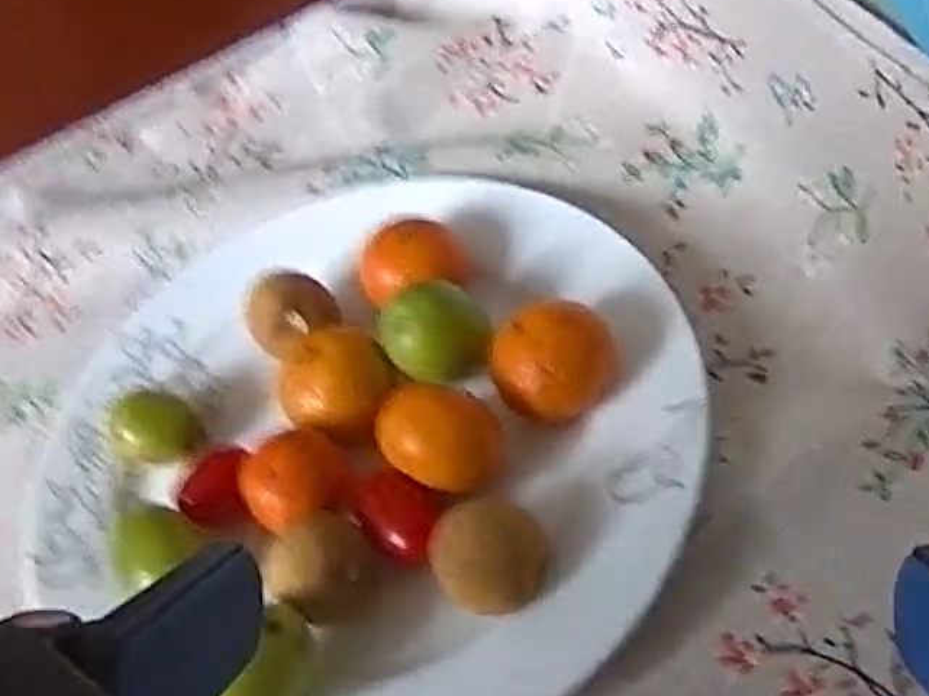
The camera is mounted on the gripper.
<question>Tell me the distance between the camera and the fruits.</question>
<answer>271 millimetres</answer>
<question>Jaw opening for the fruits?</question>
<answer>35 millimetres</answer>
